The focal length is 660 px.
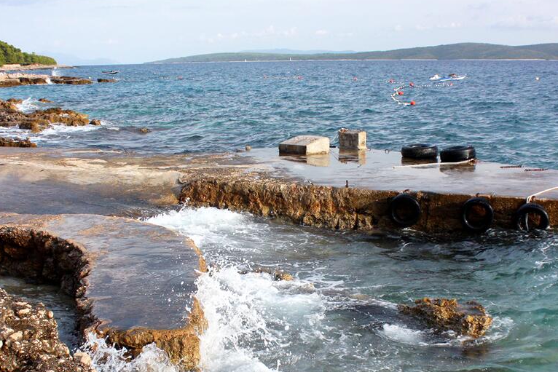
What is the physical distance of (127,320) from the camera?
6.76 metres

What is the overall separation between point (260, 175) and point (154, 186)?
240cm

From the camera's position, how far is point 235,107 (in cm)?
4326

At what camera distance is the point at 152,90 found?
230ft

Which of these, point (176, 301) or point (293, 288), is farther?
point (293, 288)

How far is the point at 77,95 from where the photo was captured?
2337 inches

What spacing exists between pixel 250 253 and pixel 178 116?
26132 mm

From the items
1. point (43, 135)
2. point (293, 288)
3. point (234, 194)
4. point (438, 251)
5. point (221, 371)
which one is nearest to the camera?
point (221, 371)

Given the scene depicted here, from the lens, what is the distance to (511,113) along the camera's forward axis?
37.0 m

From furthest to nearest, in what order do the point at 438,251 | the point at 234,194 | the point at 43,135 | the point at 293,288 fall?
the point at 43,135 → the point at 234,194 → the point at 438,251 → the point at 293,288

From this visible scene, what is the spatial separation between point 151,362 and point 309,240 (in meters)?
6.27

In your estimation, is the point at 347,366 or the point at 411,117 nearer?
the point at 347,366

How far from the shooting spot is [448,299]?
8817 mm

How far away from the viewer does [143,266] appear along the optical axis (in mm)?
8419

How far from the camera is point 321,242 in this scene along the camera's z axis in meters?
12.3

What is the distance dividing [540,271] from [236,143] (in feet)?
49.8

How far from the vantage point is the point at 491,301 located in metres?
9.52

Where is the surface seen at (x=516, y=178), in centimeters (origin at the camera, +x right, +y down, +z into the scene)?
(508, -15, 1418)

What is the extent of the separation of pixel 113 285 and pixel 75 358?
6.15 ft

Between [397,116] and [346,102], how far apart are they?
11754 millimetres

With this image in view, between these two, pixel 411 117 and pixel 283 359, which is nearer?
pixel 283 359

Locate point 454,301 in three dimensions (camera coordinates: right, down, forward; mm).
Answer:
(2308, 1526, 8644)

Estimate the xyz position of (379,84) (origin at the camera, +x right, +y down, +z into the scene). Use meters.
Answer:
(11.34, -11.40, 75.99)
